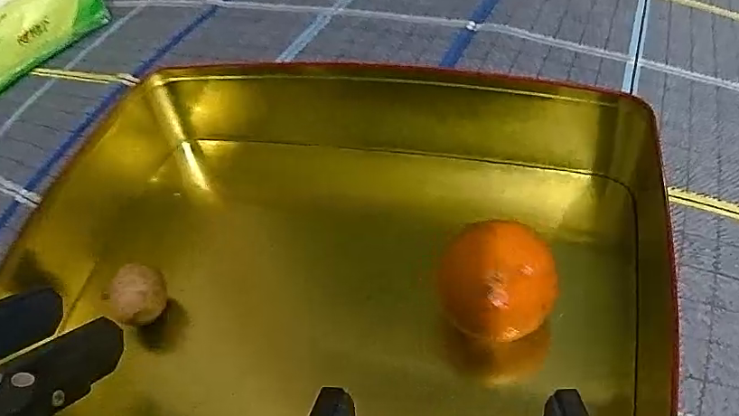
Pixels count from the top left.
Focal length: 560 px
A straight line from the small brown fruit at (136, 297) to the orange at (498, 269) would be 0.14 m long.
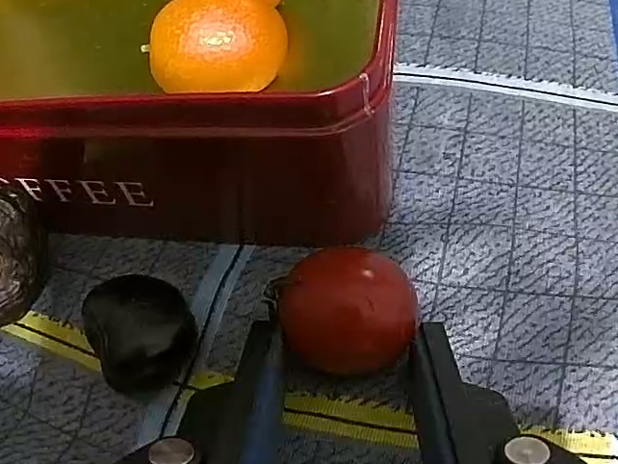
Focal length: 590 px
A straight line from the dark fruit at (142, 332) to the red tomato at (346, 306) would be 0.04 m long.
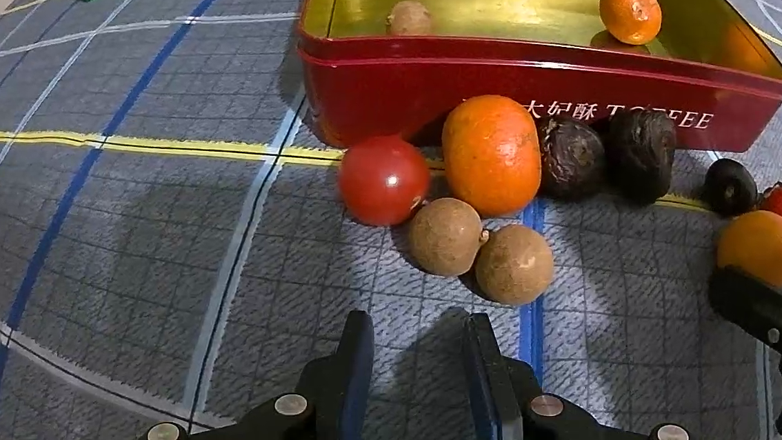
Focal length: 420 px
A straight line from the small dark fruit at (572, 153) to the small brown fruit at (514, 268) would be 0.05 m long.
